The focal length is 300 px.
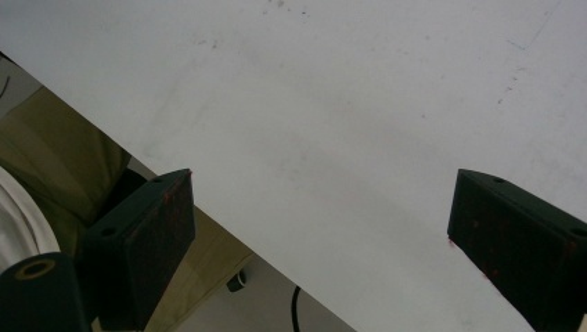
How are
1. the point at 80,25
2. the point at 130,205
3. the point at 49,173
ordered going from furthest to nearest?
the point at 49,173, the point at 80,25, the point at 130,205

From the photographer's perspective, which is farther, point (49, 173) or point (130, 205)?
point (49, 173)

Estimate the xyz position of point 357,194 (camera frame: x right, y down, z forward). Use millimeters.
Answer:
(61, 27, 285)

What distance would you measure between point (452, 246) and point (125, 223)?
279mm

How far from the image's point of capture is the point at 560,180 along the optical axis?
262 mm

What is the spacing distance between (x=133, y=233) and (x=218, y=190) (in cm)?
24.4

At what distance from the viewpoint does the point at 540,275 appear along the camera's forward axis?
0.220 ft

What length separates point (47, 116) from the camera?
1.554 ft

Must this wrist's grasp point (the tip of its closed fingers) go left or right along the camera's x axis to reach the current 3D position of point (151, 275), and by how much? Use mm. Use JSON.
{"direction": "left", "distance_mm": 42}

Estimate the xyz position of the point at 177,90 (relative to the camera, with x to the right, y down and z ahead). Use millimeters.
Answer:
(-123, -80, 320)

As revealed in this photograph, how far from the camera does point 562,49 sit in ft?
0.897

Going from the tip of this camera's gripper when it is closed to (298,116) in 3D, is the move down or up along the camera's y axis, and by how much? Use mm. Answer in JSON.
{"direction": "up", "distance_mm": 55}

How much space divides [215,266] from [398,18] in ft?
1.354

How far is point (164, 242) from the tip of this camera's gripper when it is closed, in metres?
0.057

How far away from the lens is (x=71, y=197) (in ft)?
1.572

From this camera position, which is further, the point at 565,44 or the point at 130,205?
the point at 565,44

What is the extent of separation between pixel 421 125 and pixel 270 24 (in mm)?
185

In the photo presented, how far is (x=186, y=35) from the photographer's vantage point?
0.326 m

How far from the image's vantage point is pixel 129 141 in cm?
32.1

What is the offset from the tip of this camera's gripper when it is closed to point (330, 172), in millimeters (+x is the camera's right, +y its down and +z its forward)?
(27, 0, 178)

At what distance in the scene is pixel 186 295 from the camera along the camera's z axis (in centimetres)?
47.2

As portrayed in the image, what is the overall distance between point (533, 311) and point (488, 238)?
0.019 metres

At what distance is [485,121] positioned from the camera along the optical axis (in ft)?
0.906

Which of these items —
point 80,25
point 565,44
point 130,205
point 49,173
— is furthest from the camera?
point 49,173

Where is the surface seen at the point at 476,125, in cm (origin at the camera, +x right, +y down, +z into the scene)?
(17.0, -3.7, 27.7)

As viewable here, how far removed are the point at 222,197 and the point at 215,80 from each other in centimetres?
12.2

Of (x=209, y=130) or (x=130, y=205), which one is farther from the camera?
(x=209, y=130)
